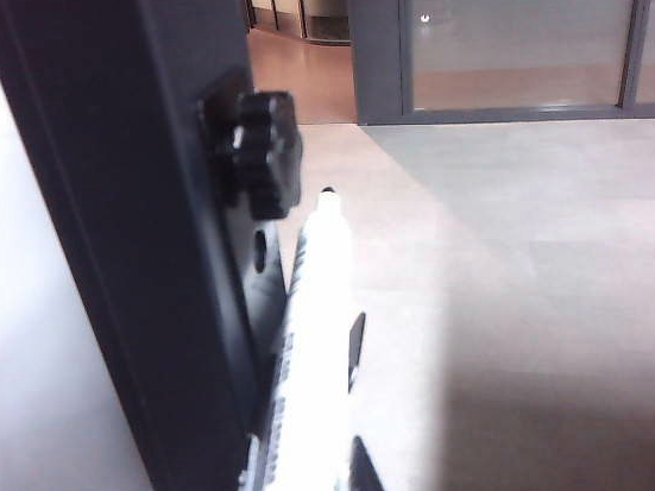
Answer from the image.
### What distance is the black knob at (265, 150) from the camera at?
91 millimetres

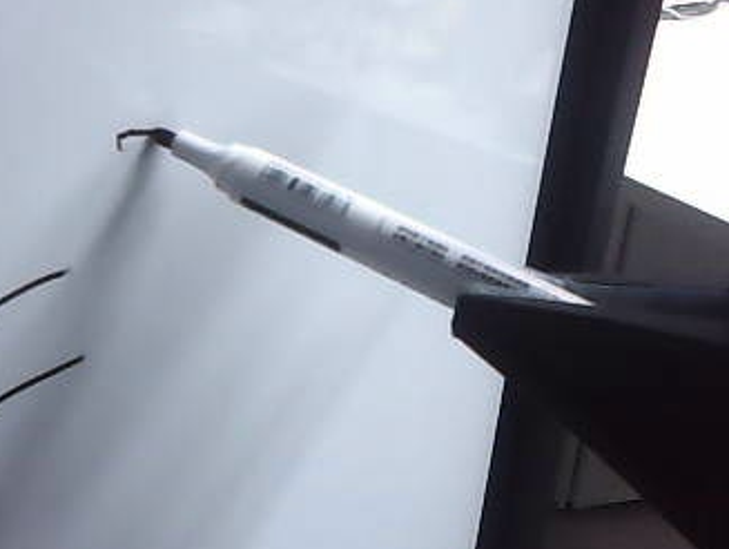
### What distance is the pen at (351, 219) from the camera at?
242 millimetres

